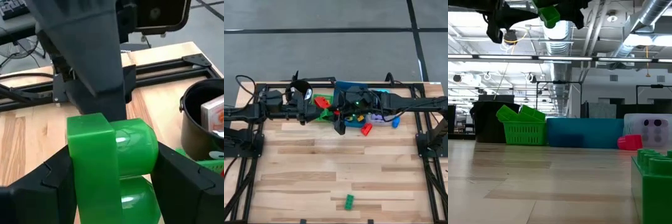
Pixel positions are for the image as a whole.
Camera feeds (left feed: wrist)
Q: Work out how far the green brick at 112,161 is from the camera's viewpoint.
A: 78 mm from the camera.
Q: Please tell me the depth of the spot at pixel 201,39 as seen from the camera.
A: Roughly 2322 mm from the viewpoint.
Q: What's the camera's distance to the spot at pixel 3,109?
A: That's 541 mm.
Q: Looking at this photo, what's the depth of the spot at pixel 212,51?
A: The spot at pixel 212,51 sits about 2152 mm away.
Q: How far is the spot at pixel 166,43 from me, looking through this camera?
A: 2300 mm, roughly.
Q: How far does the camera sit from the spot at pixel 164,167?
A: It's roughly 84 mm from the lens.
